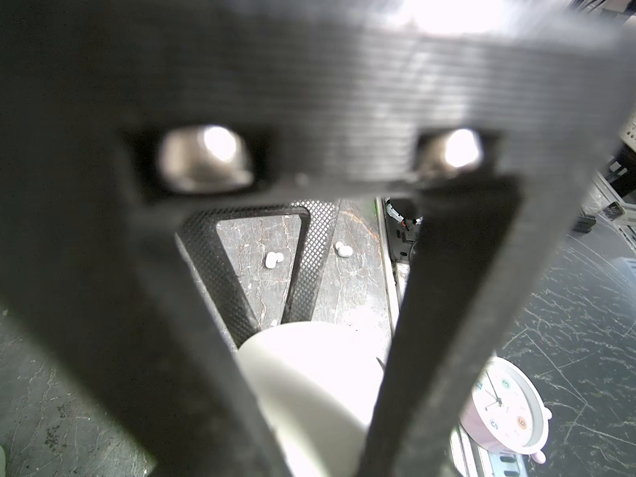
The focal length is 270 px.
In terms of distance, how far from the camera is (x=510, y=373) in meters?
0.327

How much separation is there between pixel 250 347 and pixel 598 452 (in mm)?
463

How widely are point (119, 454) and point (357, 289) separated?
0.295 m

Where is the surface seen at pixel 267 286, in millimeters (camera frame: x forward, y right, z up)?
(354, -68, -58)

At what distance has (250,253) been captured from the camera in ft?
1.230

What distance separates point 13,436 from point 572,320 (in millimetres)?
678

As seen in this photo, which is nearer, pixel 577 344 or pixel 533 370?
pixel 533 370

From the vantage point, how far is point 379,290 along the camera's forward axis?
384 mm

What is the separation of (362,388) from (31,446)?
0.336 meters

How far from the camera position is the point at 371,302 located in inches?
14.62

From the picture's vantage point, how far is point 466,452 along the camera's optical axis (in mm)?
300

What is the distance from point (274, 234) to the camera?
1.312 ft

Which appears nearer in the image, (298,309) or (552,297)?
(298,309)

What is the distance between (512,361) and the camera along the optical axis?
1.202 ft

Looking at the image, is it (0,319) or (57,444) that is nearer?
(57,444)

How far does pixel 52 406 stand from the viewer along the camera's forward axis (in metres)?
0.249

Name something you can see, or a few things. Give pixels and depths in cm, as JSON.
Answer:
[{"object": "pale pink clock", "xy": [505, 408], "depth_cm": 30.9}]

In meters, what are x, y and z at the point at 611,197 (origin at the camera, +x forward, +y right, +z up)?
(0.612, 0.647, 0.086)
